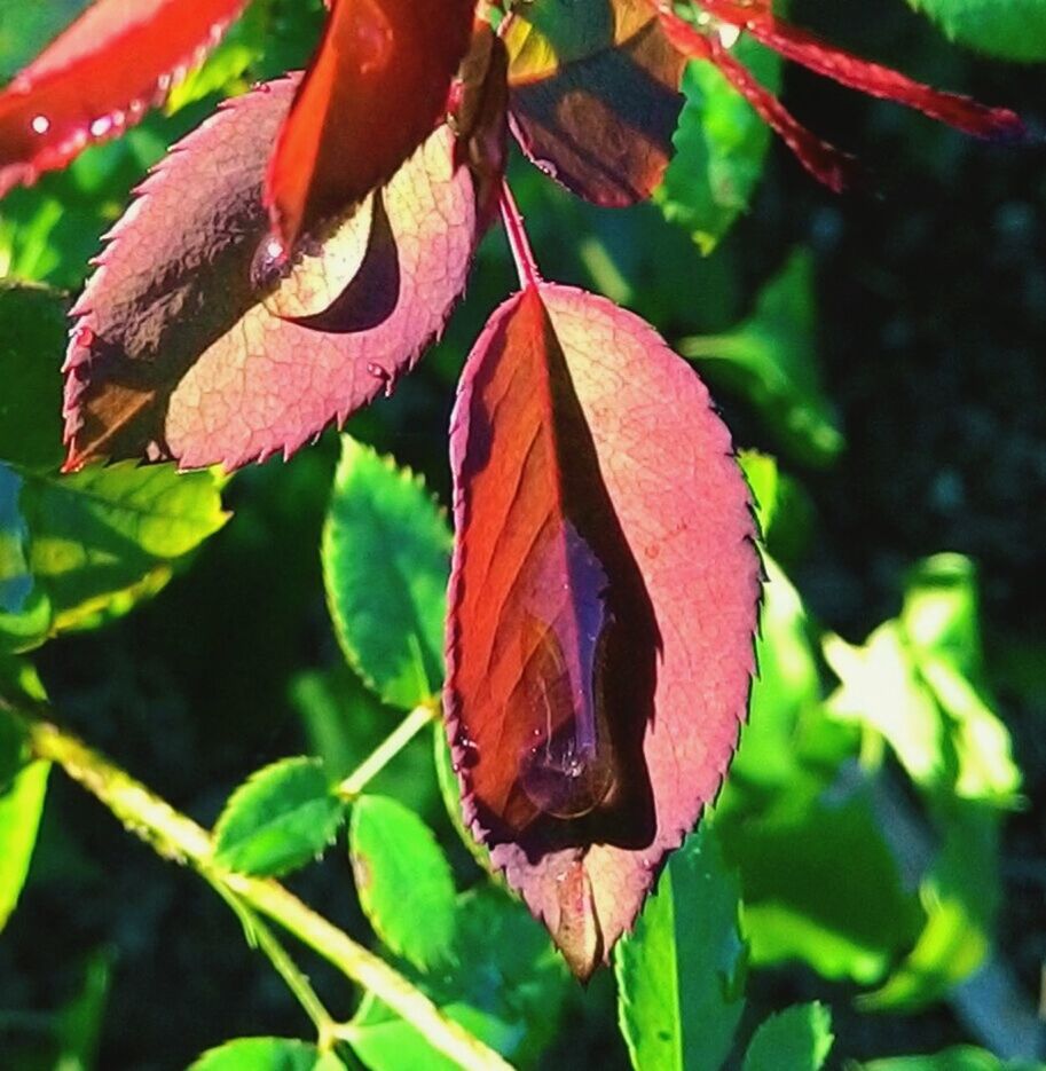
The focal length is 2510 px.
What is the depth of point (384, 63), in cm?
12.8
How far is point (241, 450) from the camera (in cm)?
14.2
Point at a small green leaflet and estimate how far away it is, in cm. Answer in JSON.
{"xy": [386, 575], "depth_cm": 21.6}
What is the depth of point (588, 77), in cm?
15.0
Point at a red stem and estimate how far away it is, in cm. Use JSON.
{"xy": [518, 239], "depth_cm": 14.9}
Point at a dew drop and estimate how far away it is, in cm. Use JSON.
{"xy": [572, 699], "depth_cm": 14.4}
